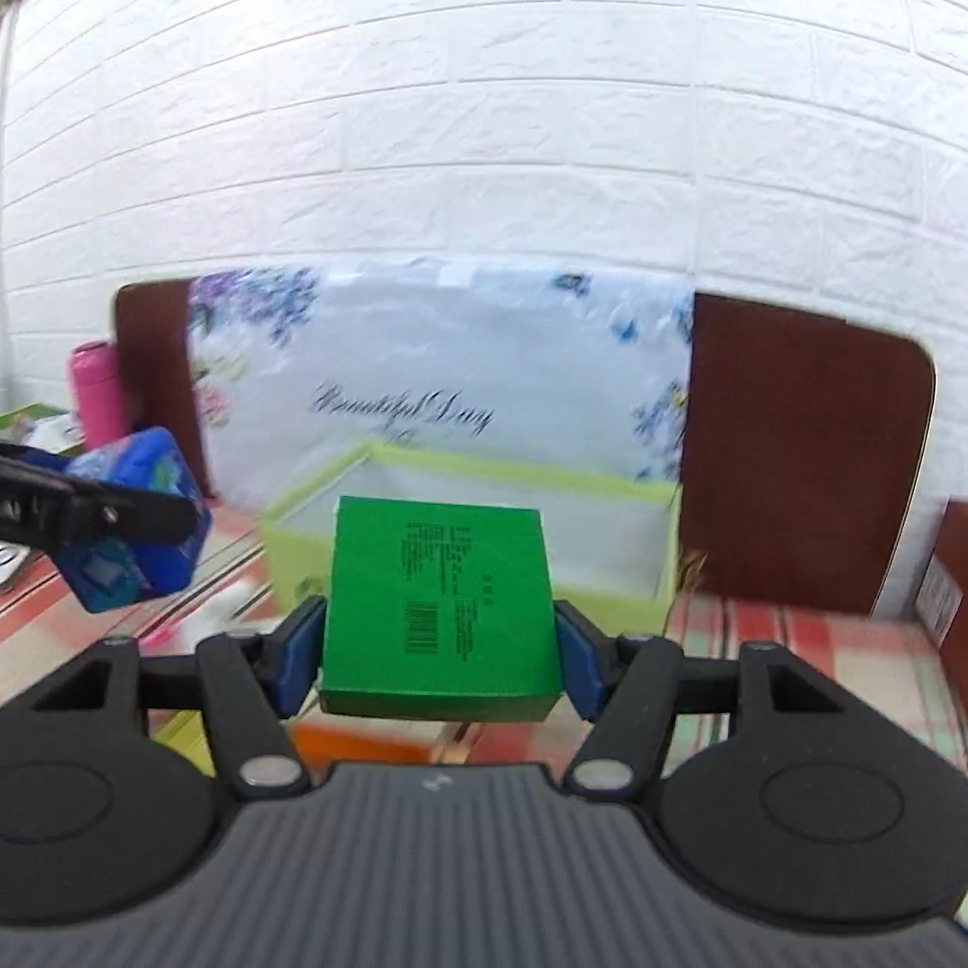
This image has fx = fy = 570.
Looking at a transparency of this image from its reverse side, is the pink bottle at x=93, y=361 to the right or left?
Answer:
right
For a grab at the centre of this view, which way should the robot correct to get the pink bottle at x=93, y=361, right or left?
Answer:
left
